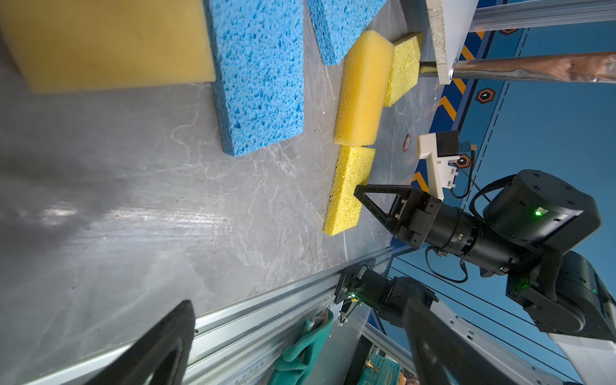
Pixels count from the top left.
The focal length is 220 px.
what depth is the point at [333, 197] at
30.3 centimetres
Where along the depth axis is the point at [271, 211], counting from the camera?
21.9 centimetres
How far is the point at [291, 289] beyond the point at [262, 210] as seen from the camera?
9.0 centimetres
Has the point at [173, 117] got more than 6 centimetres of space between it and the camera?
yep
What's the distance to the point at [181, 269] from the camera position?
16.0 centimetres
Range to the point at [463, 228]?
27.4 centimetres
How far from the point at [463, 228] is the point at [262, 210]?
25.5 centimetres
